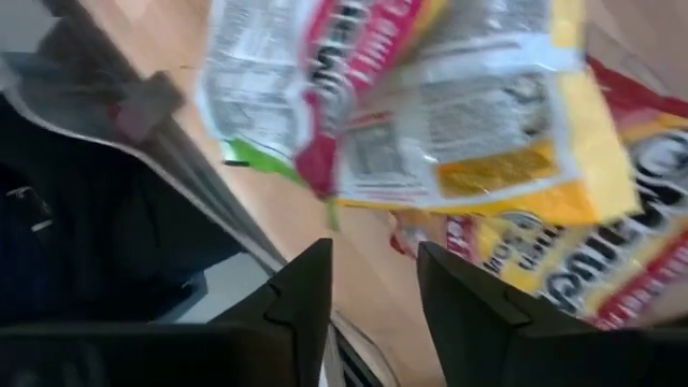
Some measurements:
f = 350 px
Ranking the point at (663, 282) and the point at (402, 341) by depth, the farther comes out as the point at (402, 341).
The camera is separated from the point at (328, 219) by 24 cm.
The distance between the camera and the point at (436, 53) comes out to 11 cm.
